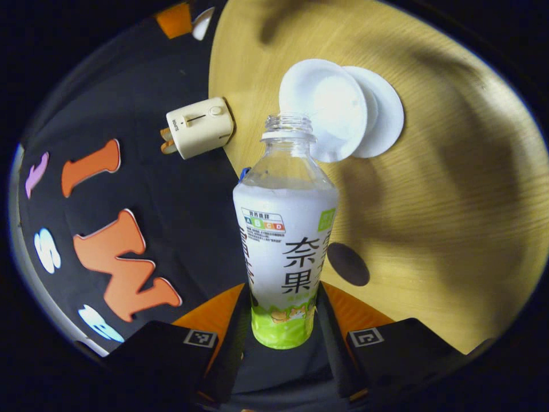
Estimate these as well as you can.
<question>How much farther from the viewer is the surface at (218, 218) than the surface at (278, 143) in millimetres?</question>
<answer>438 mm.</answer>
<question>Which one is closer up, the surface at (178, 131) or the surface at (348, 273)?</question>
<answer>The surface at (348, 273).</answer>
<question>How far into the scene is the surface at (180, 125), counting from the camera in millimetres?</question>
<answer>356 mm.</answer>
